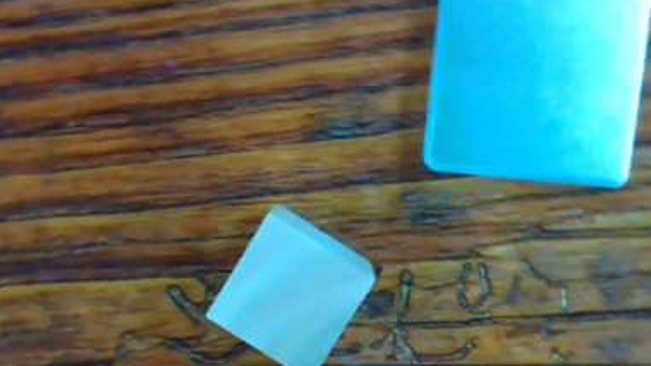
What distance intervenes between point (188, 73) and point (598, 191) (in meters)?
0.23

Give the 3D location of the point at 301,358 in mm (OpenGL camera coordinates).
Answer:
(-11, -83, -362)

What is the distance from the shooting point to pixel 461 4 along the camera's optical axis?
402 mm

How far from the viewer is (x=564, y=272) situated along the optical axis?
16.49 inches

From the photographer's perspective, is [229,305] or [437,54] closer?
[229,305]

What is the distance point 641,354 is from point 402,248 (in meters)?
0.14

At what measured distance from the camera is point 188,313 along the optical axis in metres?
0.42

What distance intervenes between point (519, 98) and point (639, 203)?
8.9 centimetres

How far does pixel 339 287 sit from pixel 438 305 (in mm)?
84

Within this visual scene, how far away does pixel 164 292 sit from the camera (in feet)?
1.38

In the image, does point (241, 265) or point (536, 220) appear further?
point (536, 220)

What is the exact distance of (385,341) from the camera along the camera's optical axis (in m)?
0.42

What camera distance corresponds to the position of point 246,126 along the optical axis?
417mm

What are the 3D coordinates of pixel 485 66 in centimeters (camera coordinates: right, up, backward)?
(8.1, 5.9, -40.2)

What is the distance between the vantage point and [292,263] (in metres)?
0.36

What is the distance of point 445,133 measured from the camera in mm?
403

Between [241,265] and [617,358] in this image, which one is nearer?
[241,265]

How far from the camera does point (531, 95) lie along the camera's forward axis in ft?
1.32

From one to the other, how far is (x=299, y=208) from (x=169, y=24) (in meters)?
0.12

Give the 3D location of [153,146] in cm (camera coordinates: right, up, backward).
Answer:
(-9.2, 1.9, -41.8)

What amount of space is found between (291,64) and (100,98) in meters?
0.10
